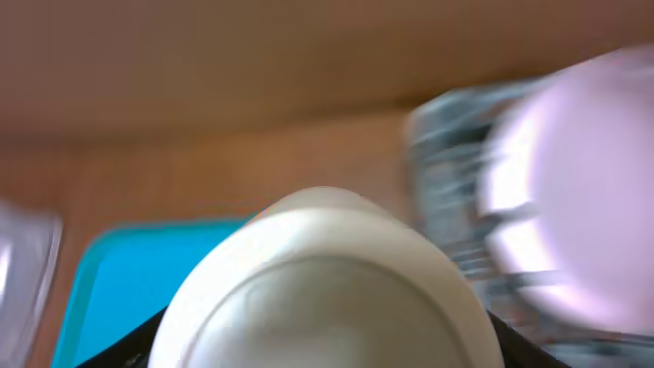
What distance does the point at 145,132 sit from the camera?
1.495ft

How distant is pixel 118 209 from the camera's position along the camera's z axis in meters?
0.45

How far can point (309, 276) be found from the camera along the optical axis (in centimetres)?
7.1

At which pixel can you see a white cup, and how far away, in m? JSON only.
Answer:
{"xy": [327, 296], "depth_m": 0.070}

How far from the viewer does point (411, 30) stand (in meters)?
0.33

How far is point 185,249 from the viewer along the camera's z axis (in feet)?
1.33

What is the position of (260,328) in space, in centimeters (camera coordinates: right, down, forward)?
(-1.3, 3.1, 6.9)

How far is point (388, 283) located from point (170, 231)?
40.2 centimetres

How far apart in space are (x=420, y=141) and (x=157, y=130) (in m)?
0.35

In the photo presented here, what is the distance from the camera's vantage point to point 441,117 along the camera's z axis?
0.34m

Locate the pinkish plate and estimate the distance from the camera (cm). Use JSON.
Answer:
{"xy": [572, 193], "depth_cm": 26.5}

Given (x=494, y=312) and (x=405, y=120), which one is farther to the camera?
(x=405, y=120)

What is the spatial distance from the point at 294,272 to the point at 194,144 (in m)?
0.45

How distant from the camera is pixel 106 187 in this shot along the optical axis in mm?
469

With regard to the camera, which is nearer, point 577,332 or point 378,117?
point 577,332

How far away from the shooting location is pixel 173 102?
40.2 centimetres

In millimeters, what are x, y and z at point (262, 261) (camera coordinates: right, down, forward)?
(-14, 17, 73)

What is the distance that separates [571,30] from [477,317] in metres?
0.41

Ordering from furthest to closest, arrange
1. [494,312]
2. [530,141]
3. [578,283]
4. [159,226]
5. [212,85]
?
[159,226], [212,85], [494,312], [530,141], [578,283]
